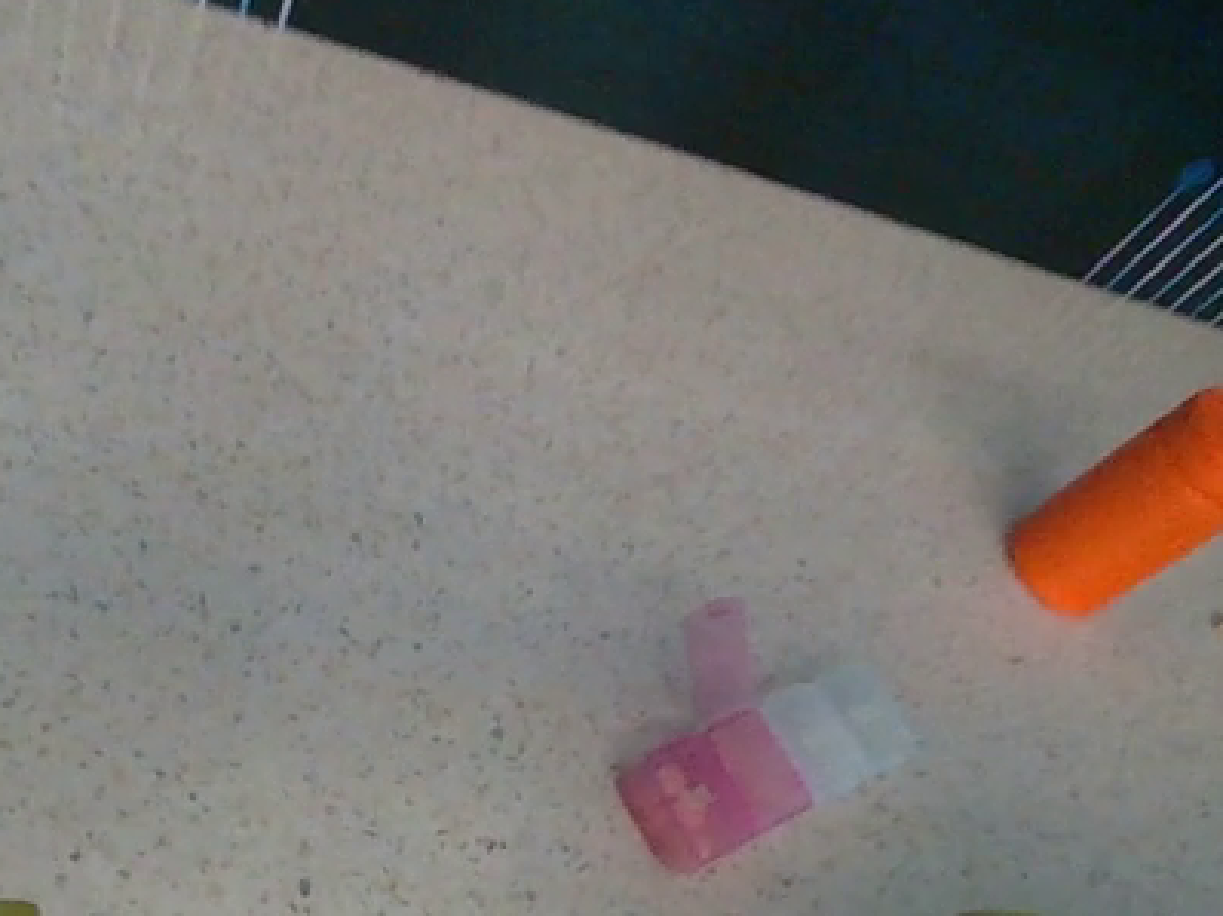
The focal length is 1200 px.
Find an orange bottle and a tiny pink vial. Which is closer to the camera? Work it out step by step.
Orange bottle: at (1150, 500), depth ≈ 48.9 cm
Tiny pink vial: at (752, 767), depth ≈ 40.2 cm
Compare the depths: 40.2 < 48.9
Closer: tiny pink vial
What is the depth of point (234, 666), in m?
0.374
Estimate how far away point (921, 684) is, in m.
0.485
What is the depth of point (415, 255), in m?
0.509
